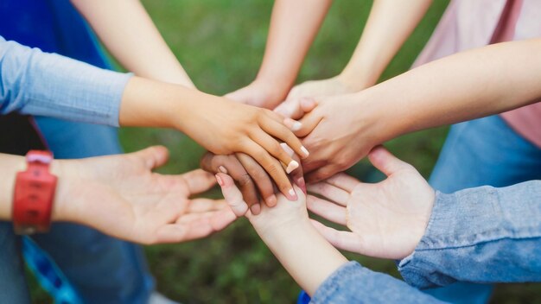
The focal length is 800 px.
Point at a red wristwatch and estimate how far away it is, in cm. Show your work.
Position in the image: (34, 194)
Opposite edges: (28, 233), (41, 151)
Apparent size = √((41 - 28)² + (233 - 151)²) = 83 px
Real size ≈ 6.2 cm
Distance from the camera = focal length · real size / apparent size = 800 · 6.2 / 83 = 59.8 cm
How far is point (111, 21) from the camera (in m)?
0.696
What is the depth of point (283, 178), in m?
0.650
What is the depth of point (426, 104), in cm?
65.4
